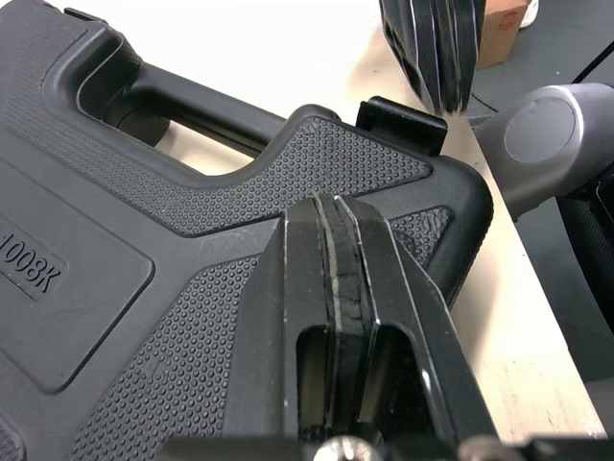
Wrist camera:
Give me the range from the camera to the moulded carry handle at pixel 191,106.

17.6 cm.

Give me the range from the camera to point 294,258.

6.6 cm.

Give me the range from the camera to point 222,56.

22.9 cm.

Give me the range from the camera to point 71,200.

12.8 cm.

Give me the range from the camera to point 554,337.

14.3 cm.

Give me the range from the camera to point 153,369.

9.6 cm.

